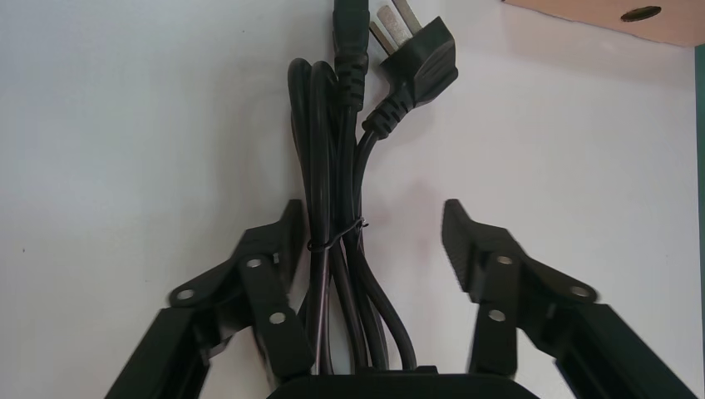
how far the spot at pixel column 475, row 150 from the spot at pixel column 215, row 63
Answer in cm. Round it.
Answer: The estimated distance from the spot at pixel column 215, row 63 to the spot at pixel column 475, row 150 is 13 cm.
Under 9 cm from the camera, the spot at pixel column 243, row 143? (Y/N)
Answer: N
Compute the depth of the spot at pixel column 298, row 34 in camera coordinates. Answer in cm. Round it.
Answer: In this image, the depth of the spot at pixel column 298, row 34 is roughly 17 cm.
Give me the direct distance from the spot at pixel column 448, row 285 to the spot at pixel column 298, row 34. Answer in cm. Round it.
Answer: The Euclidean distance from the spot at pixel column 448, row 285 to the spot at pixel column 298, row 34 measures 15 cm.
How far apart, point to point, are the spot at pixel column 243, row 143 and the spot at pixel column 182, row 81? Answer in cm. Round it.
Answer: From the spot at pixel column 243, row 143 to the spot at pixel column 182, row 81 it is 4 cm.
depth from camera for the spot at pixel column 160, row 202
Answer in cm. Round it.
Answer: The range from the camera to the spot at pixel column 160, row 202 is 15 cm.
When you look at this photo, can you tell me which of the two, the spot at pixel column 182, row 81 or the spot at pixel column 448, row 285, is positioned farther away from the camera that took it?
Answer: Between the spot at pixel column 448, row 285 and the spot at pixel column 182, row 81, the one that lies farther from the camera is the spot at pixel column 448, row 285.
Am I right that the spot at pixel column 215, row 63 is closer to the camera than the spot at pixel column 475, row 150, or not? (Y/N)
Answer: Y
